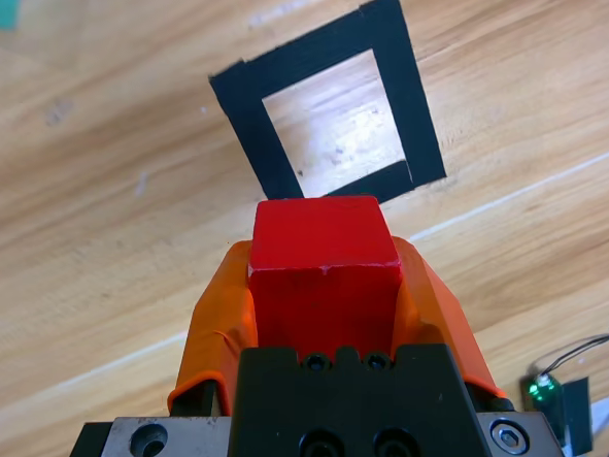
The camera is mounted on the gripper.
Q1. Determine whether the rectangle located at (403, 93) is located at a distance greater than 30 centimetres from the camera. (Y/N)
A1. N.

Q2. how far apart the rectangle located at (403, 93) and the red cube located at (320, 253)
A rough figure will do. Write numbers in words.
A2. Fourteen centimetres.

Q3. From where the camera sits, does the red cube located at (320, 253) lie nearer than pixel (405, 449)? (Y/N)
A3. N.

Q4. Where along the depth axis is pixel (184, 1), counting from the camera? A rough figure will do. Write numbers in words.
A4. Nineteen centimetres.

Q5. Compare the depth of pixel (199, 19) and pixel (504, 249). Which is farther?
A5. Pixel (504, 249).

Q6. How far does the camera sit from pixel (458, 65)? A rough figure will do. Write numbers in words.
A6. Twenty-two centimetres.

